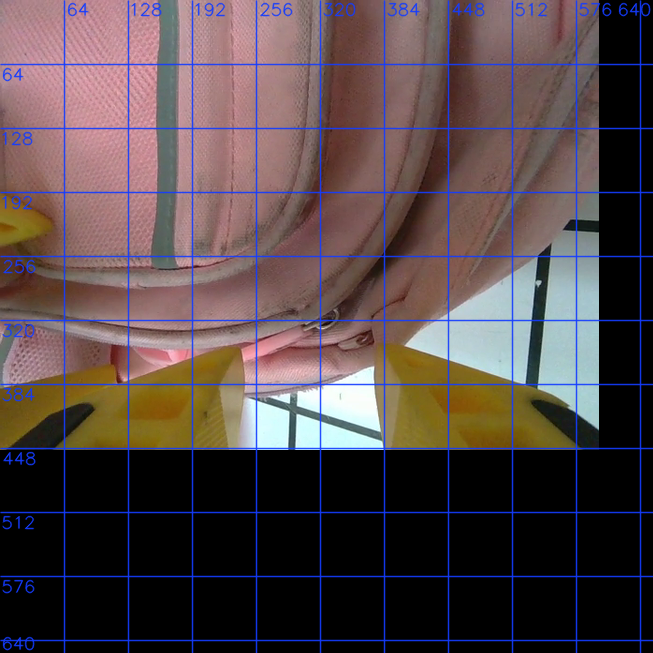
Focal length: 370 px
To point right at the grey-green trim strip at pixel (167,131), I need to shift forty-three millimetres left and forty-eight millimetres up.
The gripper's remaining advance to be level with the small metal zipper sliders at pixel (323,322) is twenty-three millimetres.
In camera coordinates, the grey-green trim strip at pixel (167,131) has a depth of one hundred fourteen millimetres.
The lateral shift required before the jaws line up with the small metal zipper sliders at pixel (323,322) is five millimetres right.
